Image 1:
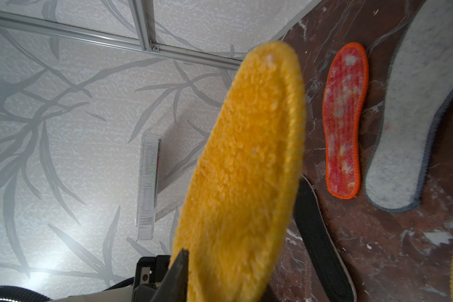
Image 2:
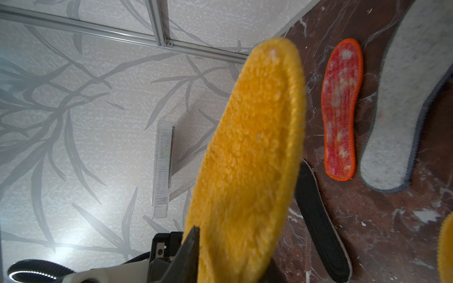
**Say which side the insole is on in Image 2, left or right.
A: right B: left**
A

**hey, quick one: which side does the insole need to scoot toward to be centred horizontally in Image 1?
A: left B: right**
A

